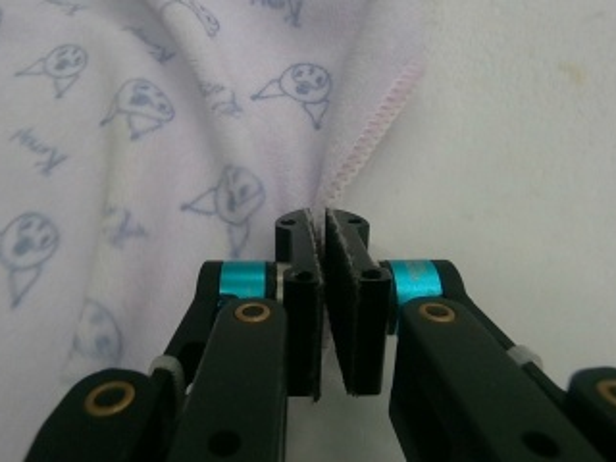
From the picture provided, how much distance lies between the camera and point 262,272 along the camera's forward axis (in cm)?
8.3

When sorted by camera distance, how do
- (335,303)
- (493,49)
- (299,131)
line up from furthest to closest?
(493,49) → (299,131) → (335,303)

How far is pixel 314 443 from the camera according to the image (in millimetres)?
98

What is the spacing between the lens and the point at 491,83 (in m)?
0.148

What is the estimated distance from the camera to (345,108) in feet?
0.432

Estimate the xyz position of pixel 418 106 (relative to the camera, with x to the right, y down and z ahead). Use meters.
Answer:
(0.036, -0.041, 0.141)

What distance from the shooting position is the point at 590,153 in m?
0.134

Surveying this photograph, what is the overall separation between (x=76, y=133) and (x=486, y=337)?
148 millimetres

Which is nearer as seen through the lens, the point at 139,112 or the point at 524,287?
the point at 524,287

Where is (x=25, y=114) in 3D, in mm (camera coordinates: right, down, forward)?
(-109, -45, 153)

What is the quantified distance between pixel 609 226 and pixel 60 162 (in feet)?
0.568

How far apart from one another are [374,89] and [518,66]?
0.184 ft

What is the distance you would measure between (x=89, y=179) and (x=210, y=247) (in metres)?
0.061

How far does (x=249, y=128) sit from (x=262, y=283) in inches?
2.67

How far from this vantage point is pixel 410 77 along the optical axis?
0.140m

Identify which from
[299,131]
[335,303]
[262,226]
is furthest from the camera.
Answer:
[299,131]

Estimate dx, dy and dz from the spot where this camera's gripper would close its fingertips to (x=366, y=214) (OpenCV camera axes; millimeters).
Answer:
(17, -13, 10)

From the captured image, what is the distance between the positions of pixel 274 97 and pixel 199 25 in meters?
0.050

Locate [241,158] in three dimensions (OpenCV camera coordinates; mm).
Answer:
(-20, -21, 123)

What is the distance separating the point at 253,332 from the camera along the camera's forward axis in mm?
65

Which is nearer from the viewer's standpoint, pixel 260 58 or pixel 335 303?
pixel 335 303

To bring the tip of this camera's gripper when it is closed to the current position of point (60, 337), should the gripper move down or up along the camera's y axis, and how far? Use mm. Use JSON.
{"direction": "down", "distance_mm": 22}

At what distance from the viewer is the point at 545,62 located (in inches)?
5.98

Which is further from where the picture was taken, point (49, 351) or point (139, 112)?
point (139, 112)

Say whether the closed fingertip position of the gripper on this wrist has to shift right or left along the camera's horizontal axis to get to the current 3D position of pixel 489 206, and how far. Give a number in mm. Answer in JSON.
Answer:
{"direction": "right", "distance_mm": 53}

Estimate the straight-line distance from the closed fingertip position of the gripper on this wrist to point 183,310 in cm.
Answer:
3.5

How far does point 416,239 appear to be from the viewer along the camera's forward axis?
122mm
